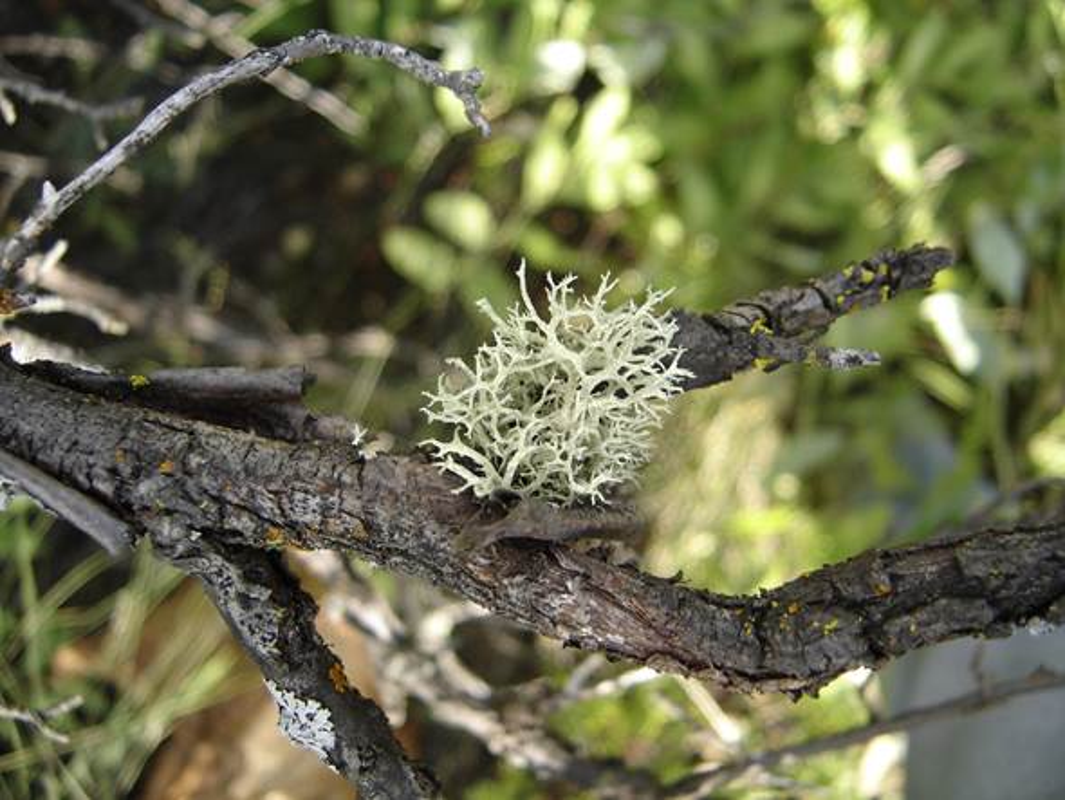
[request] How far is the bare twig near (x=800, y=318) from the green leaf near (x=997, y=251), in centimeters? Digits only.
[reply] 21.9
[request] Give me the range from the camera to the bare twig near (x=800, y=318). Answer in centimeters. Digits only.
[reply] 23.5
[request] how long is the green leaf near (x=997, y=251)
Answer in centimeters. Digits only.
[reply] 3.0
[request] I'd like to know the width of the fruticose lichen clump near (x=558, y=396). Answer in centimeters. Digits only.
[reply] 4.0
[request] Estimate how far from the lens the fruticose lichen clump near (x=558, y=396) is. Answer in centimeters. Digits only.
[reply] 22.6
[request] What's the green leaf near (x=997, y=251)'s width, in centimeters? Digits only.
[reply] 1.3
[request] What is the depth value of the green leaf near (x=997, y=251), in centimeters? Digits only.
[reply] 43.3
